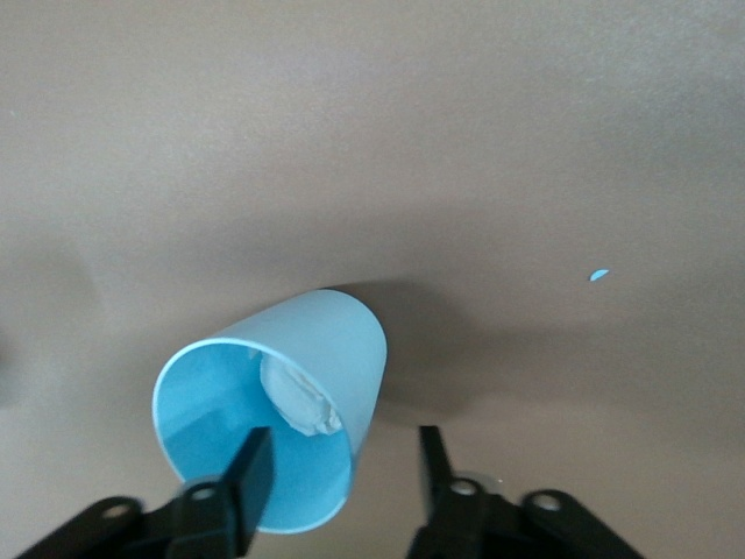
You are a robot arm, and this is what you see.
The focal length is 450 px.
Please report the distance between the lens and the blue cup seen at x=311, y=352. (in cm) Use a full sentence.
The camera is separated from the blue cup seen at x=311, y=352 by 14.8 centimeters.
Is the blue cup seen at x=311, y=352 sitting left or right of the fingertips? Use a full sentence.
To grasp the blue cup seen at x=311, y=352, the jaws have to slide left.
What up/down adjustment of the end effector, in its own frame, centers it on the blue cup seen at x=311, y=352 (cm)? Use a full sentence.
In the gripper frame, the vertical correction needed to align with the blue cup seen at x=311, y=352 is 3.8 centimeters up.
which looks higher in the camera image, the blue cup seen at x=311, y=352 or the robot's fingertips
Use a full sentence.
In the camera image, the blue cup seen at x=311, y=352 appears higher than the robot's fingertips.
